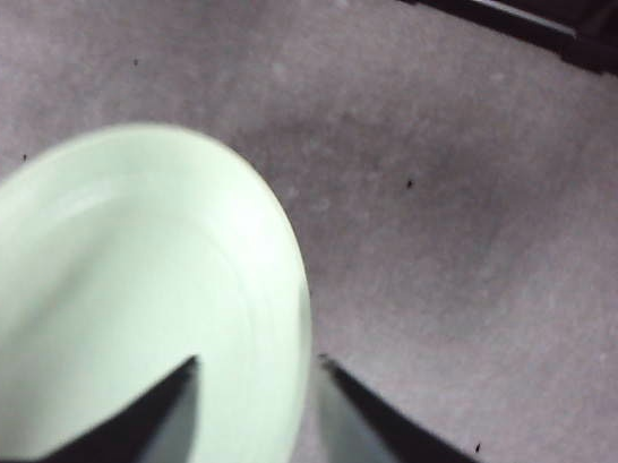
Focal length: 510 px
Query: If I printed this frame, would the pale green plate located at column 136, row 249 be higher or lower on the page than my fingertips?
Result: Higher.
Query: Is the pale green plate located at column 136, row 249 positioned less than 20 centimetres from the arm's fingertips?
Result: Yes.
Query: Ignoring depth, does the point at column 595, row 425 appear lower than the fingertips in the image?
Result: Yes.
